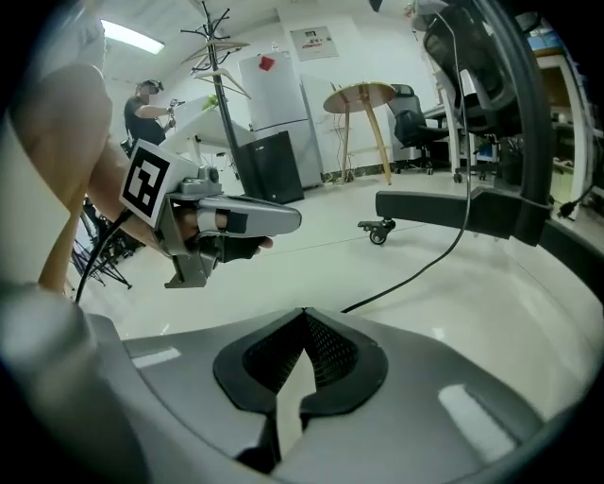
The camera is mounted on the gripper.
I want the one farther from the camera, pixel (417, 262) or pixel (247, 153).
pixel (247, 153)
Depth of pixel (318, 217) from the viewer?
57.0 centimetres
camera to pixel (211, 297) distance pls
27.9 centimetres
